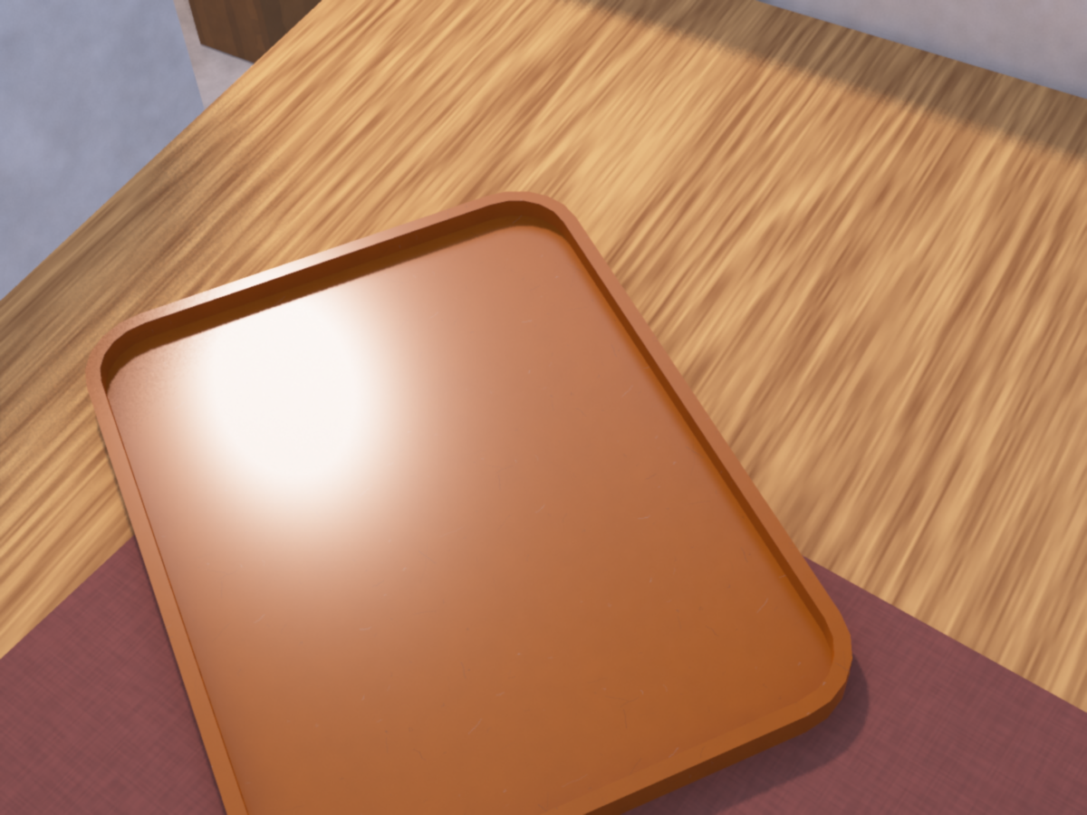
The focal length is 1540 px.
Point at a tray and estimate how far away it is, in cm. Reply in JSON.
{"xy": [455, 532], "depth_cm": 55.3}
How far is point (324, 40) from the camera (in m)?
0.746
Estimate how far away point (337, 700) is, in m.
0.513
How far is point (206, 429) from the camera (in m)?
0.590
